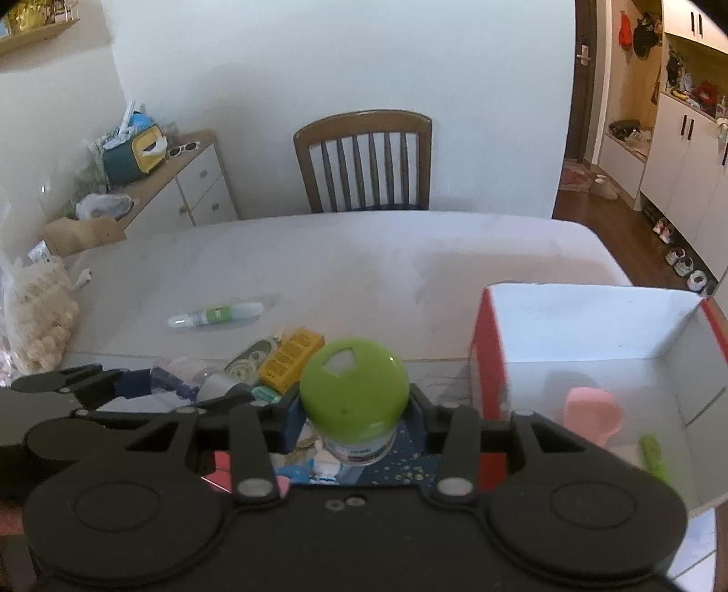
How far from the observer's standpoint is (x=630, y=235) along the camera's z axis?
65.00 inches

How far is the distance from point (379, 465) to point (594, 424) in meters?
0.210

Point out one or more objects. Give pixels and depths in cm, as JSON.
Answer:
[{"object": "open box", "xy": [591, 328], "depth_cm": 28.4}, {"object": "sideboard", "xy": [181, 187], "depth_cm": 88.4}, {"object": "white table", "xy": [364, 259], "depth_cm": 47.7}, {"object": "tape dispenser", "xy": [248, 361], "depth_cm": 35.9}, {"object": "bottle", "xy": [353, 396], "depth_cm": 11.6}, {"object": "wooden chair", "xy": [364, 159], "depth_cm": 110.3}]

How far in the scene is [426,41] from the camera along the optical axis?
0.785 m

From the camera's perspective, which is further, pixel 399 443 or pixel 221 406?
pixel 399 443

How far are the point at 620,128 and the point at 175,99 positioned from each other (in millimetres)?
3003

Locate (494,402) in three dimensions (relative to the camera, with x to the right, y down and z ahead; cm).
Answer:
(9.9, 6.6, 22.4)

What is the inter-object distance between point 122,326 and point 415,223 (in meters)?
0.502

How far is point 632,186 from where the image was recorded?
178.7 cm

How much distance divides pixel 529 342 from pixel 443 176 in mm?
999

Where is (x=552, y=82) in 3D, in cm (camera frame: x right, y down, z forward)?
(66.4, -77.7, 80.7)

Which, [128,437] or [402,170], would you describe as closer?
[128,437]

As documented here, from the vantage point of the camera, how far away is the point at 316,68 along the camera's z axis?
87.8 cm

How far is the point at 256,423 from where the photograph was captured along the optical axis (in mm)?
84

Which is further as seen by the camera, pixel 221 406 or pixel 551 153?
pixel 551 153

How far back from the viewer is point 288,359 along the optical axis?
13.22 inches

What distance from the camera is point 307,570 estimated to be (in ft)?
0.123

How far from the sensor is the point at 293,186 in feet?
3.966
